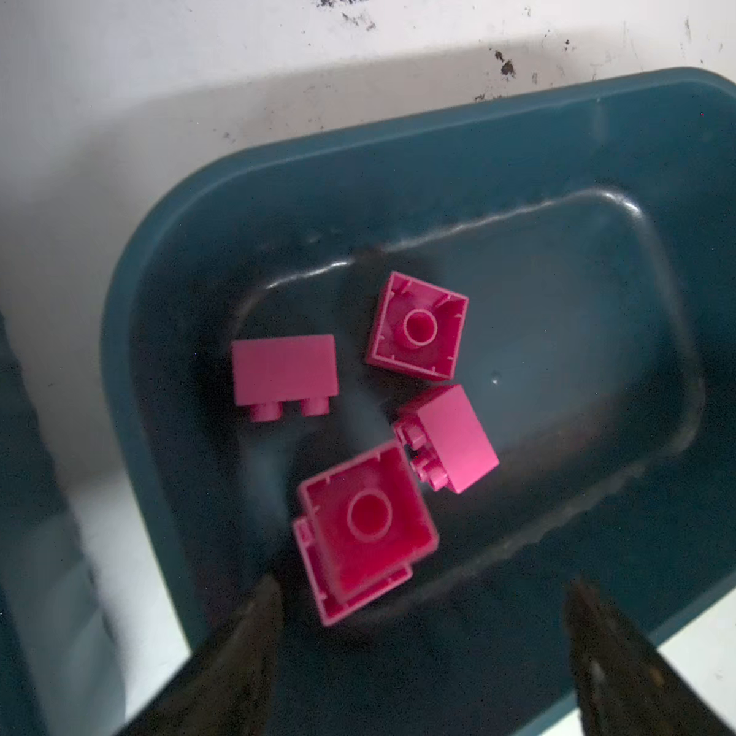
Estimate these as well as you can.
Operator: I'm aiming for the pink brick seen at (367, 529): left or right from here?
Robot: left
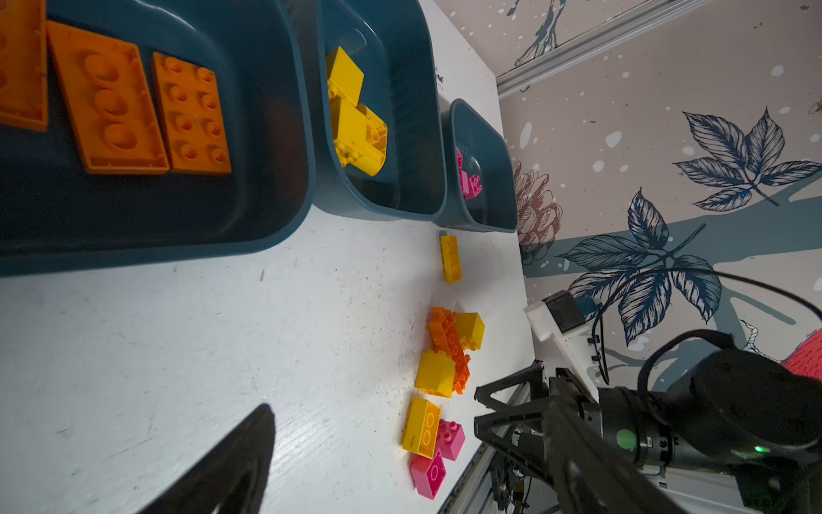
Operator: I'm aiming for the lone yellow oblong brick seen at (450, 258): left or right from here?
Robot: right
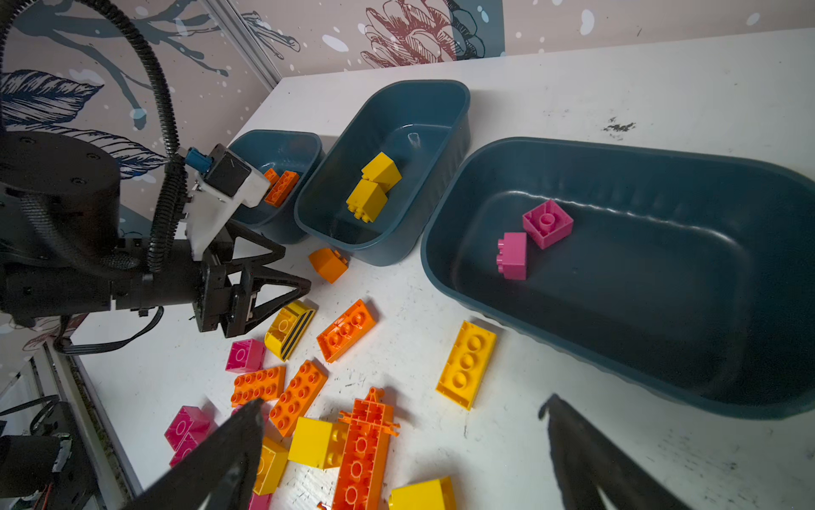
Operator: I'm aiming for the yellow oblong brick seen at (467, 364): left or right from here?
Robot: right
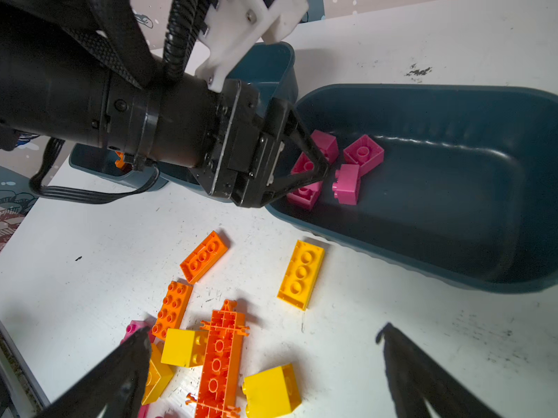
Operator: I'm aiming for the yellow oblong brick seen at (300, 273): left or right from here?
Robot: right
